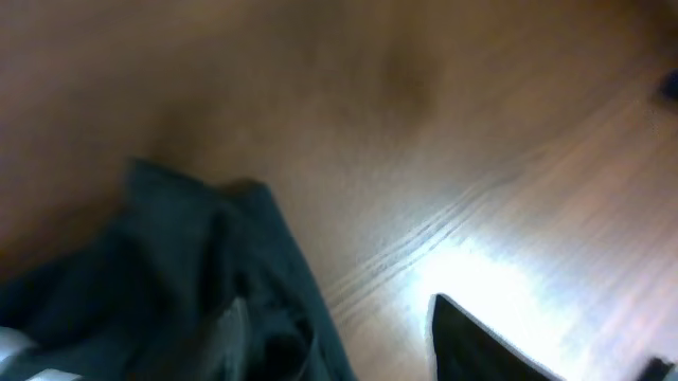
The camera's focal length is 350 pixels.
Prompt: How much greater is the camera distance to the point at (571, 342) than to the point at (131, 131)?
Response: 0.140 m

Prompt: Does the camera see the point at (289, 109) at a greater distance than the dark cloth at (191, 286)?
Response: Yes

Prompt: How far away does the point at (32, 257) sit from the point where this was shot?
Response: 0.228 m

